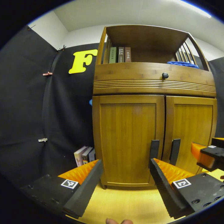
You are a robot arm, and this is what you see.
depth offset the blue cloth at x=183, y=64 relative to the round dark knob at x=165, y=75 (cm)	6.7
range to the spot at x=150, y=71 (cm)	31.5
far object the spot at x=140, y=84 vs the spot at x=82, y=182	spot at x=140, y=84
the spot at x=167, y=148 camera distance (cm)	30.9
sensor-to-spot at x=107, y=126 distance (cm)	36.1
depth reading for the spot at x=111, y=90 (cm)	34.4
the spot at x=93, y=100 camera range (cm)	36.3
